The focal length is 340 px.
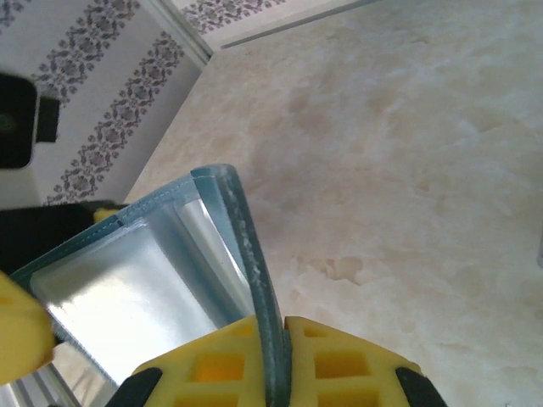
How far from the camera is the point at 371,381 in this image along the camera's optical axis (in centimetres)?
5.9

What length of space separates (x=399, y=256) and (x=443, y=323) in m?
0.066

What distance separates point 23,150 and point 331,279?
0.873ft

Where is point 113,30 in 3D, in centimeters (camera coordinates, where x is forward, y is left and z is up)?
(68.8, 33.0, 36.7)

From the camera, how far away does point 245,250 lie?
6.9 cm

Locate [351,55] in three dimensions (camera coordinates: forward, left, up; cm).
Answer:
(48.4, -11.7, 22.1)

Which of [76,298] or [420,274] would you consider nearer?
[76,298]

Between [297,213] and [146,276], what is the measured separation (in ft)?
0.879

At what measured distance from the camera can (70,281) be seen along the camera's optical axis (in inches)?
6.19

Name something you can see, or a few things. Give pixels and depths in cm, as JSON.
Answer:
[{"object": "shiny pocket", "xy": [127, 288], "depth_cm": 14.7}]

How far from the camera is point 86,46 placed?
2.147 feet

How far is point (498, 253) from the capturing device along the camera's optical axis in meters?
0.257

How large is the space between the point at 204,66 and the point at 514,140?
730 mm

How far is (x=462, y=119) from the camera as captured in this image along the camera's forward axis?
33.2cm

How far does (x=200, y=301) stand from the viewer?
0.136m

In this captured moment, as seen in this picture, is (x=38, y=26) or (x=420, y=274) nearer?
(x=420, y=274)

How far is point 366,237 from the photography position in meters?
0.329

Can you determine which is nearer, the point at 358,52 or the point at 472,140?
the point at 472,140
